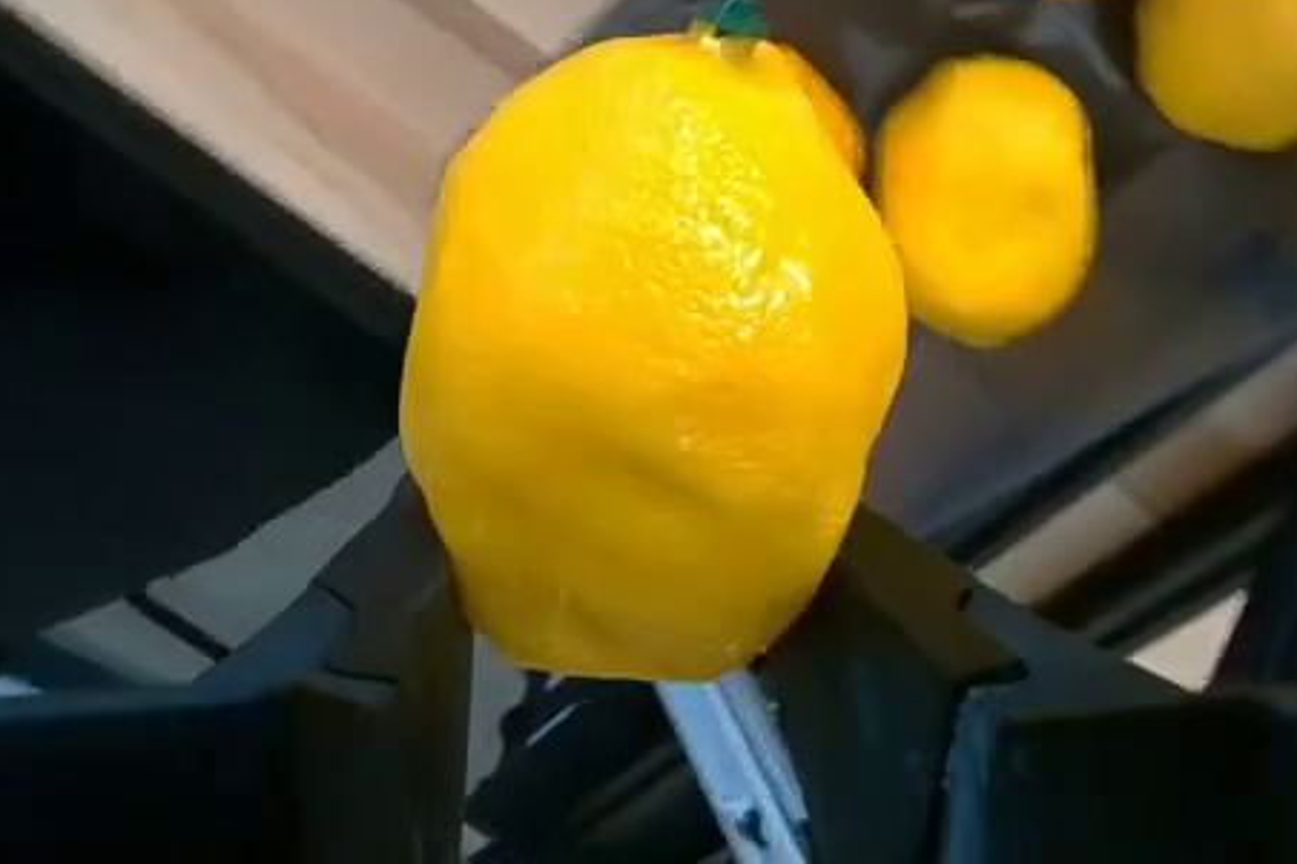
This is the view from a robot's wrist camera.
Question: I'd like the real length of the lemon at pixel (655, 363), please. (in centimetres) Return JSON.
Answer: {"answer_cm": 6.2}

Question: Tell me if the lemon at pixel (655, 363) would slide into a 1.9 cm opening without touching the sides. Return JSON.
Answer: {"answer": false}

